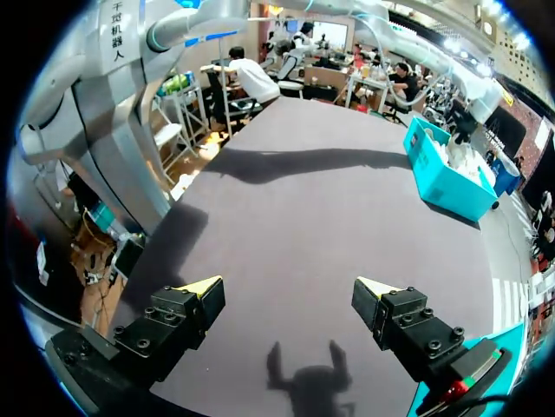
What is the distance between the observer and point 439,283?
29.3 cm

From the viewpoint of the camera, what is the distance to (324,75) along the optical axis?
2.02 m

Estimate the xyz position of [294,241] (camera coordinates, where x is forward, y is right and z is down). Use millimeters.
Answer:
(357, 10, 54)

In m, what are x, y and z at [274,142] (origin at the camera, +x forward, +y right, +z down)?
(0.570, -0.050, -0.236)

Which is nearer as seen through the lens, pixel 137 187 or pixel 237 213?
pixel 237 213

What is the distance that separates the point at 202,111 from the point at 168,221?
81.06 inches

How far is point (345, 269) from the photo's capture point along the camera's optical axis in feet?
1.06

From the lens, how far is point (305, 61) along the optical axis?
2861 millimetres

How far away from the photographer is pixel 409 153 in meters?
0.57

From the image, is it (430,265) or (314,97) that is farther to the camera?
(314,97)

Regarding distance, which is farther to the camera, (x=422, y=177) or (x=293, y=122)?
(x=293, y=122)

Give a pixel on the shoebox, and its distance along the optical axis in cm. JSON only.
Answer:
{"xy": [442, 174], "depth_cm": 35.5}

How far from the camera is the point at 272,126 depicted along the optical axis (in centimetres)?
64.2

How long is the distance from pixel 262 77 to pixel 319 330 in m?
2.05

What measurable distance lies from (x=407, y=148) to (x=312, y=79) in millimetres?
2244

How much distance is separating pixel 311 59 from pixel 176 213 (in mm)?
4054

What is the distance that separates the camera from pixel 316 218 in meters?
0.39

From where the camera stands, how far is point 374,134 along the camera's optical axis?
2.189 feet
